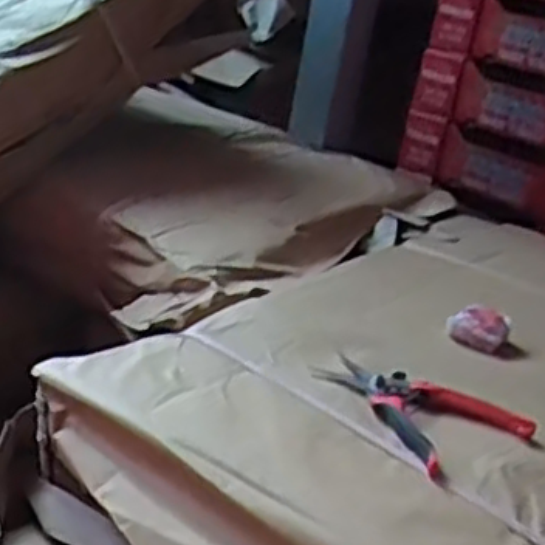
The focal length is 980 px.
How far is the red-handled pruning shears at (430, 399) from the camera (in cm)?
85.8
